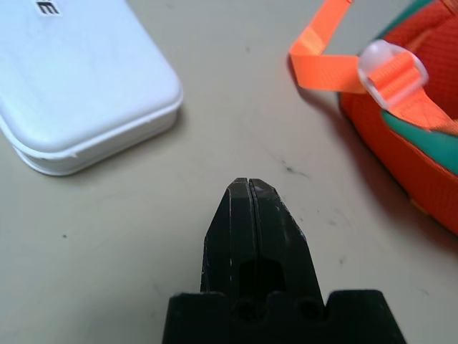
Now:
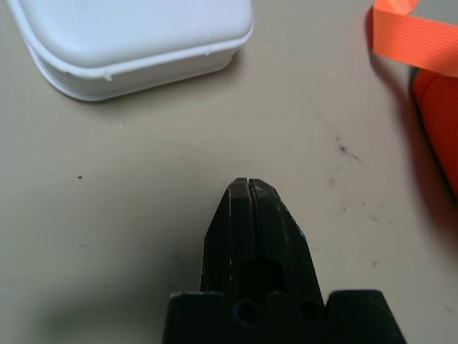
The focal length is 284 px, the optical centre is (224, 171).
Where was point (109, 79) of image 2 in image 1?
[75, 156]
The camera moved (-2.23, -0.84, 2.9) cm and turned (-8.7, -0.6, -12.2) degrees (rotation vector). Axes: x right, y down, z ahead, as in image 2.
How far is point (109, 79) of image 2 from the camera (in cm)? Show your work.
Match in image 1: (75, 156)
Lens distortion: small
Without the rotation = (75, 156) rotated by (8.7, 0.6, 12.2) degrees = (86, 81)
Parallax in x = 86 - 109 = -23 px
Pixels from centre = 86 - 224 = -138 px
Depth = (focal length × move right - pixels from centre × move ahead) / parallax = (284 × (-2.23) - (-138) × 2.9) / (-23) = (-633.32 - (-400.2)) / (-23) = -233.12 / (-23) = 10.1 cm
